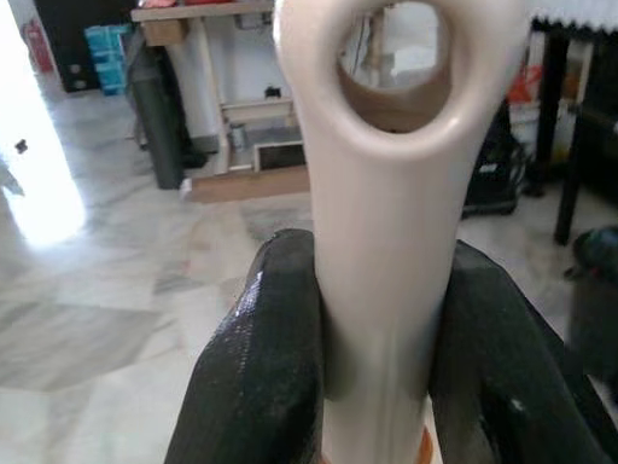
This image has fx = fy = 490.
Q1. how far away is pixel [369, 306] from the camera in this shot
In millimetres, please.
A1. 70

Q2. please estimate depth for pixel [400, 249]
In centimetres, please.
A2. 6.4

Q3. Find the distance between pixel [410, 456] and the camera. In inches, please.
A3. 3.8

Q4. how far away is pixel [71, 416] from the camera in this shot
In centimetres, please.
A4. 108.9

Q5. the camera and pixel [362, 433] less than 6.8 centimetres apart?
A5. no

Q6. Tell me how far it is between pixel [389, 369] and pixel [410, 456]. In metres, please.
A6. 0.031

